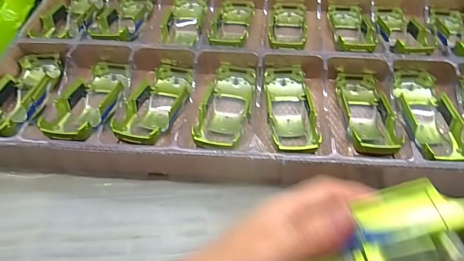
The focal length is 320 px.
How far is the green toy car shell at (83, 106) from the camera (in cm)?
38.7
